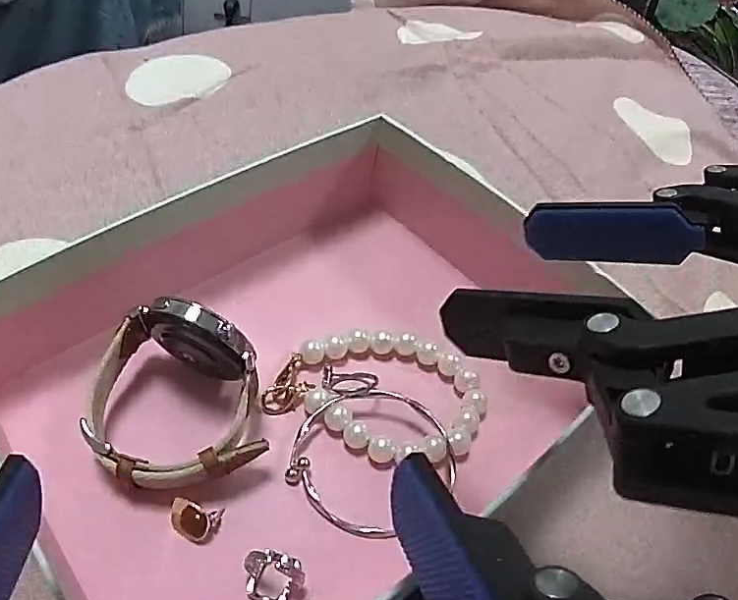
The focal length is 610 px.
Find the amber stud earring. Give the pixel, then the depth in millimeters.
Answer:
[194, 520], 170 millimeters

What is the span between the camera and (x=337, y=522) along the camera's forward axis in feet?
0.597

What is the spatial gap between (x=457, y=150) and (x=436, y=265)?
9.3cm

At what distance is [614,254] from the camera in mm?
172

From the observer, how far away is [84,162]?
28.2 centimetres

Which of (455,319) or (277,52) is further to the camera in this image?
(277,52)

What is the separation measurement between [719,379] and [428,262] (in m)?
0.186

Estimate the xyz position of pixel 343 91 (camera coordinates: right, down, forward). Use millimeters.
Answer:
(-12, -126, 353)

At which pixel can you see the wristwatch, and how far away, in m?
(174, 397), 0.204 m

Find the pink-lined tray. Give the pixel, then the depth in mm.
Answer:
(154,258), 213 mm

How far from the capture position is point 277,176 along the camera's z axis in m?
0.235

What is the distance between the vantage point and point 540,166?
328 millimetres

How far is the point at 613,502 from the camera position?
20.0 cm

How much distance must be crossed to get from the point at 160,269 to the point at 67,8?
0.657 m

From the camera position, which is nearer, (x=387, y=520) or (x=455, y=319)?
(x=455, y=319)

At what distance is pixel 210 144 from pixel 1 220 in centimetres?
11.6

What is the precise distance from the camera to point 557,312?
136 millimetres

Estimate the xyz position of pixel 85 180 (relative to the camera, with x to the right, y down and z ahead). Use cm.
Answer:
(-13.9, -6.1, 27.2)

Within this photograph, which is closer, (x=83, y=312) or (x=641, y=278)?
(x=83, y=312)

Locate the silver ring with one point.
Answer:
(273, 575)

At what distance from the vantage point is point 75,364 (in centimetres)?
20.3
